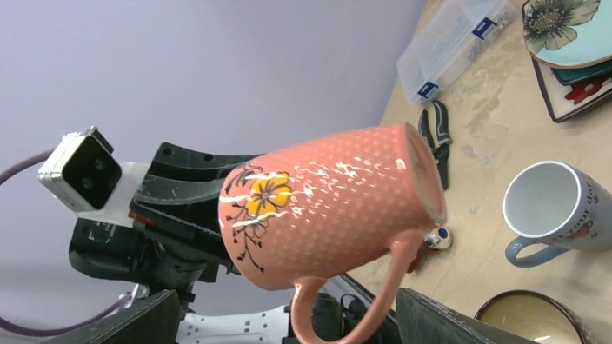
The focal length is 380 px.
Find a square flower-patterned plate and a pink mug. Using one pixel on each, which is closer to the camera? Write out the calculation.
Square flower-patterned plate: pixel (586, 23), depth ≈ 39.3 cm
Pink mug: pixel (333, 201), depth ≈ 17.8 cm
Compare the depths: 17.8 < 39.3
Closer: pink mug
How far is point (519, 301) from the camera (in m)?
0.343
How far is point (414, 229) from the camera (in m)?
0.175
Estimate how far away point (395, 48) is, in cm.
81.0
